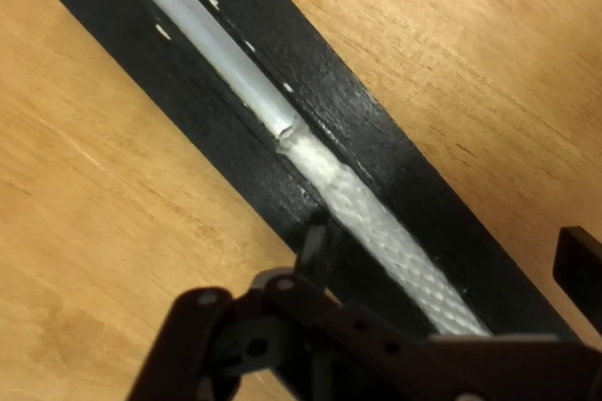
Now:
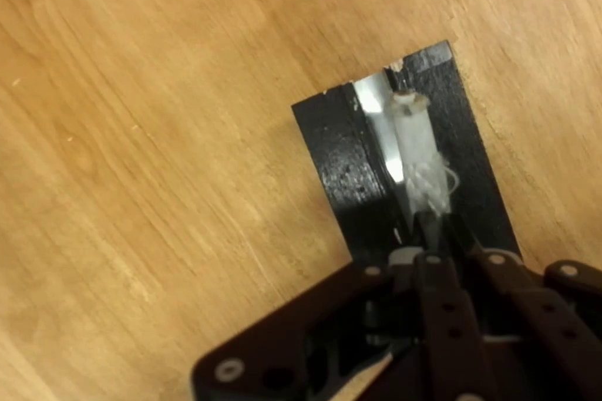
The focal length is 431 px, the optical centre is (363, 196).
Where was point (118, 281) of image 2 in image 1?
out of view
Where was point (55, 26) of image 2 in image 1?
out of view
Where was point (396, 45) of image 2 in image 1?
out of view
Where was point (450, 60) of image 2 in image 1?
out of view
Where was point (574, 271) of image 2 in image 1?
on the gripper
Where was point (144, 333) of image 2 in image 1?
[2, 276]
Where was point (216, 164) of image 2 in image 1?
[5, 70]
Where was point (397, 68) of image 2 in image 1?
out of view
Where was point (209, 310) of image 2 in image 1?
[59, 227]
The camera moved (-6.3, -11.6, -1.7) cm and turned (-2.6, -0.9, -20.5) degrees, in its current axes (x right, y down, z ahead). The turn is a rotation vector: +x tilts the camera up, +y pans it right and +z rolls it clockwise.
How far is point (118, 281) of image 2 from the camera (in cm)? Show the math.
In image 1: out of view, so can't triangulate
Estimated depth ≈ 24.6 cm
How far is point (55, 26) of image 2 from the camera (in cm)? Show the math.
In image 1: out of view, so can't triangulate
Estimated depth ≈ 22.5 cm
